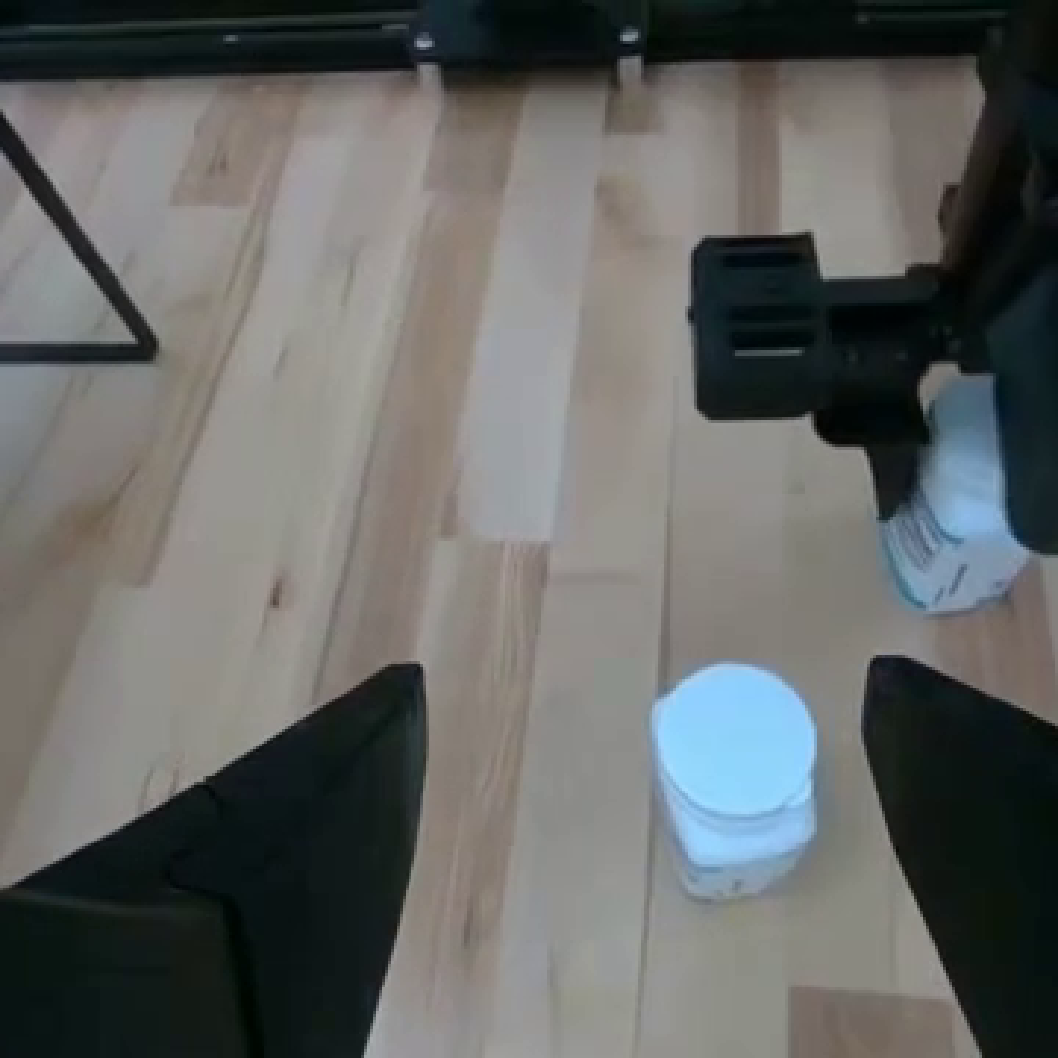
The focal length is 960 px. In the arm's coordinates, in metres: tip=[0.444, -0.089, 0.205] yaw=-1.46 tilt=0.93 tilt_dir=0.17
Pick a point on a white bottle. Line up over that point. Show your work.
White bottle: pixel (739, 771)
Where the gripper would land: (645, 983)
Gap right in the picture ~ 0.024 m
Gap up in the picture ~ 0.036 m
Picture right, in the arm's axes = (cos(yaw), sin(yaw)) = (cos(-1.46), sin(-1.46)) = (0.111, -0.994)
Picture up, in the arm's axes = (-sin(yaw), cos(yaw)) = (0.994, 0.111)
Move = gap right * picture right + gap up * picture up = 0.024 * (0.111, -0.994) + 0.036 * (0.994, 0.111) = (0.038, -0.020) m
New position = tip + move = (0.444, -0.089) + (0.038, -0.020) = (0.482, -0.109) m
Distance to move = sqrt(0.038**2 + (-0.020)**2) = 0.043 m
Lined up before moving (within 0.02 m)? 0.043 >= 0.02, so no
